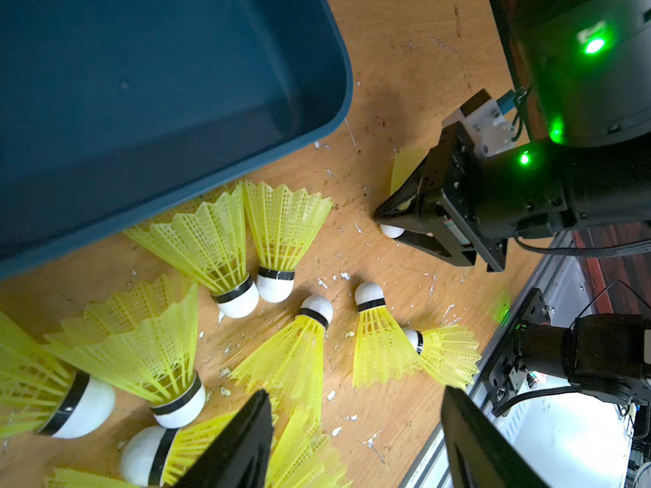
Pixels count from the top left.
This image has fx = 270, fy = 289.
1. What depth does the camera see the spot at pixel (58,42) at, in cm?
about 16.6 cm
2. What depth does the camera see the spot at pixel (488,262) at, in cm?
about 19.1 cm
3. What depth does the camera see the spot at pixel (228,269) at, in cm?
about 17.5 cm
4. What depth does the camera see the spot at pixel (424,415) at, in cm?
about 29.2 cm
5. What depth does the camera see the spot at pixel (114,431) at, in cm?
about 16.8 cm
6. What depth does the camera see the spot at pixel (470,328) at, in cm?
about 34.5 cm
